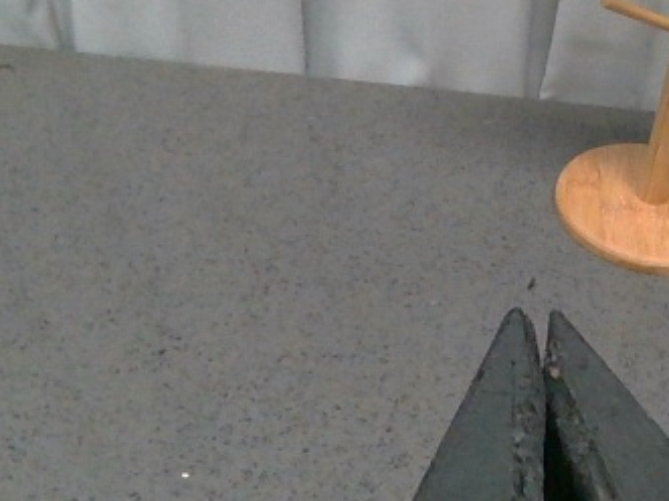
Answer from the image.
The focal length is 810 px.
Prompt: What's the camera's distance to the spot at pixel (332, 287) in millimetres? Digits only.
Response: 485

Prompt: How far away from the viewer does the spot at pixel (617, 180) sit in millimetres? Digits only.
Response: 536

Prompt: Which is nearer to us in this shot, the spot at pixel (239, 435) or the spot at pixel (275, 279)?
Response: spot at pixel (239, 435)

